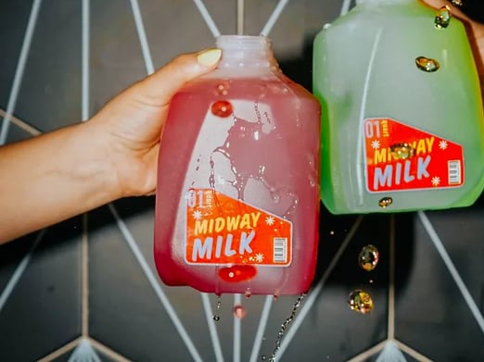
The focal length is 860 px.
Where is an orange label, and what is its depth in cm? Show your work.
Location: (234, 231)
Edge pixels: (186, 218), (290, 249)
Apparent span = √((290 - 186)² + (249 - 218)²) = 109 px
Physical span ≈ 7.3 cm
Depth = focal length · physical span / apparent span = 860 · 7.3 / 109 = 57.6 cm
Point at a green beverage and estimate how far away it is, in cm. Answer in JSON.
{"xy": [399, 104], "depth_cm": 59.9}
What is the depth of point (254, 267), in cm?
58.4
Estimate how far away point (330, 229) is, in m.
0.762
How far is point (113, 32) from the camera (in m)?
0.751
